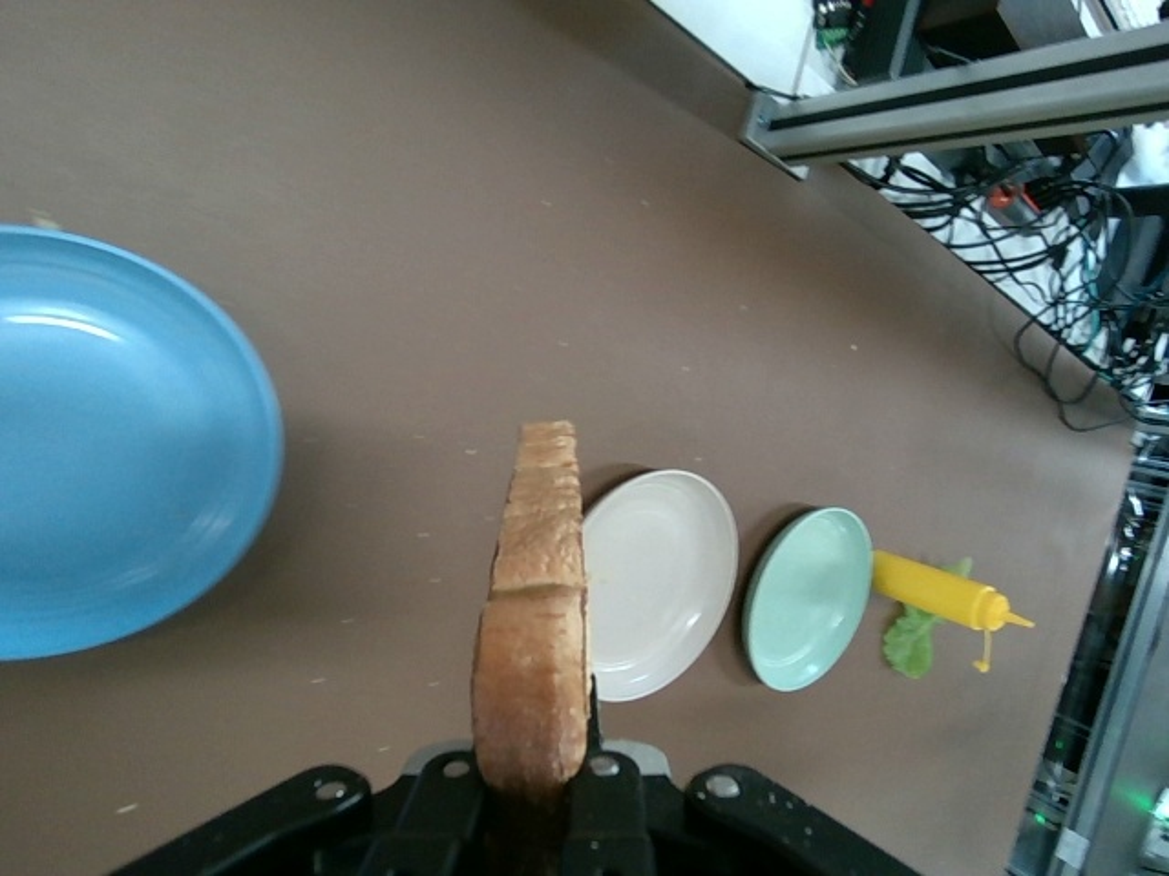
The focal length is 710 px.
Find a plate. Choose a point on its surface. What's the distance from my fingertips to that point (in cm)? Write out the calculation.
Where the fingertips would meet: at (546, 713), depth ≈ 16.4 cm
Plate: at (143, 437), depth ≈ 35.4 cm
Ahead = object depth - fingertip depth = 35.4 - 16.4 = 19.0 cm
Right of the fingertips ≈ -21.6 cm
Down from the fingertips ≈ -6.7 cm
Distance = √(ahead² + right² + down²) = √(19.0² + (-21.6)² + (-6.7)²) = 29.5 cm
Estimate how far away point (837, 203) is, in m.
0.659
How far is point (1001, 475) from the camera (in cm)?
100.5
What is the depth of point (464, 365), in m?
0.464
